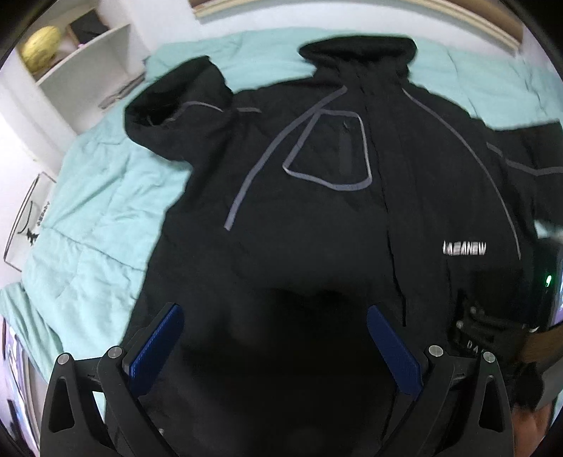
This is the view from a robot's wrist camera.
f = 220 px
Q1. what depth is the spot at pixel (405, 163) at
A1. 10.0 in

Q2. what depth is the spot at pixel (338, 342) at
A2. 6.2 in

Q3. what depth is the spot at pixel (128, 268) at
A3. 9.9 in

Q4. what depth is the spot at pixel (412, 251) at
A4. 7.8 in

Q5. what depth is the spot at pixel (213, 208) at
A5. 9.0 in

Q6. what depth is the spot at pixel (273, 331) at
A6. 6.5 in

